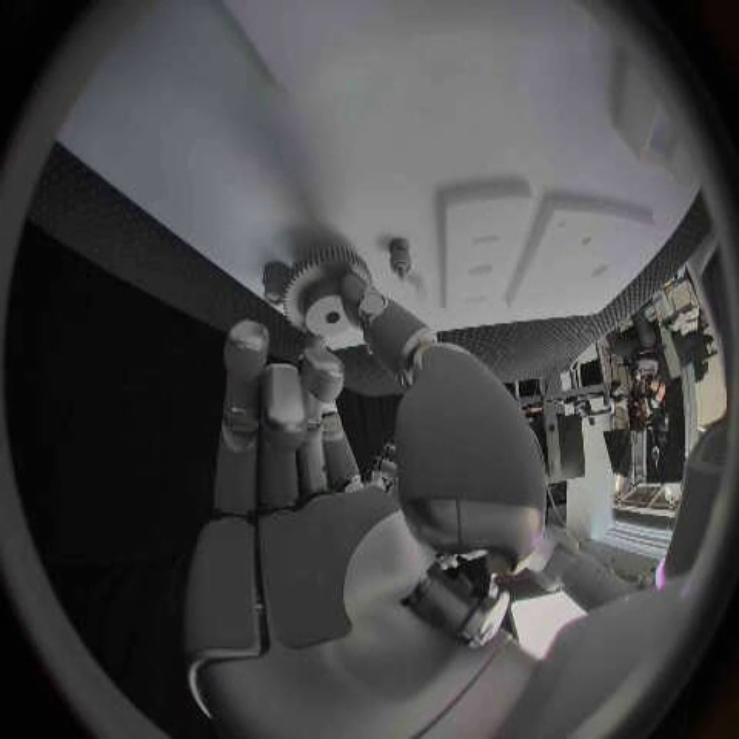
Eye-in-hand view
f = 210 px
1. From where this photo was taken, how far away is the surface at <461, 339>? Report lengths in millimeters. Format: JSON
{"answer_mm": 279}
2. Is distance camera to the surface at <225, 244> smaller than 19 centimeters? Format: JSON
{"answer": true}
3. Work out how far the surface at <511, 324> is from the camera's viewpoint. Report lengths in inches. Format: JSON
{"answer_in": 8.9}
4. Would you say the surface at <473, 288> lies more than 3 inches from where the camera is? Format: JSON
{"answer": true}
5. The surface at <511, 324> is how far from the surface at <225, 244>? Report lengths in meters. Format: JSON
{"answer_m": 0.309}
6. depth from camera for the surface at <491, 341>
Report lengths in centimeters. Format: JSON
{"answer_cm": 28.0}
